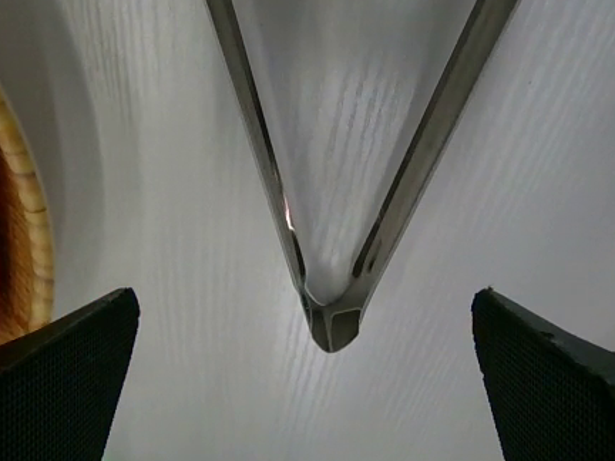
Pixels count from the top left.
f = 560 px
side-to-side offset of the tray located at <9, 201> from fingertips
left by 94 mm
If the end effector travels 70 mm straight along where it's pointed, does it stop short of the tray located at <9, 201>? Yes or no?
no
